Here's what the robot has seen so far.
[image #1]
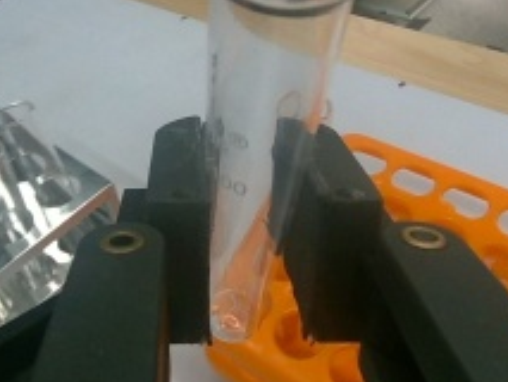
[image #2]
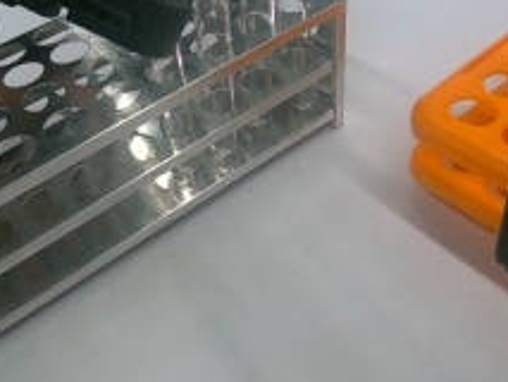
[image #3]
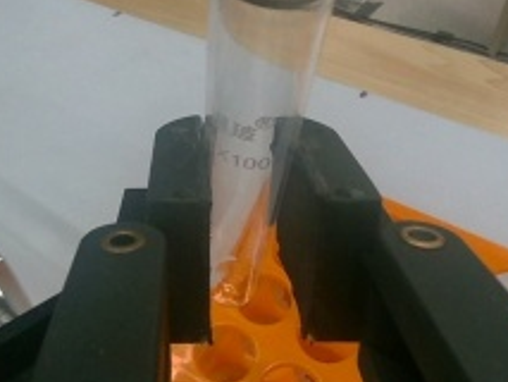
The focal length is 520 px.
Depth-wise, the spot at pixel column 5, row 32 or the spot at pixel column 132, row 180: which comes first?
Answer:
The spot at pixel column 132, row 180.
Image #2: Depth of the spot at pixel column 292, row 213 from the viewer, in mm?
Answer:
249 mm.
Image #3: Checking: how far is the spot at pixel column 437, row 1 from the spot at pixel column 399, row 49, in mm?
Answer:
1453 mm.
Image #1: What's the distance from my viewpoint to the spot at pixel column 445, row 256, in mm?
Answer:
74 mm.
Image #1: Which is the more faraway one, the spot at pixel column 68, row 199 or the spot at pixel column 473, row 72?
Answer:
The spot at pixel column 473, row 72.
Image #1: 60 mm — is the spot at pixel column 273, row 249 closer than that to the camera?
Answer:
Nope.
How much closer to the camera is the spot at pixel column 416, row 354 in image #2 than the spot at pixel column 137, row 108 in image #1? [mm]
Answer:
157 mm.
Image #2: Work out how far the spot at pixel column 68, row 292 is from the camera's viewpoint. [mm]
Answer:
227 mm.
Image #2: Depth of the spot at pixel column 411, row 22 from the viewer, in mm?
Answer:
345 mm.
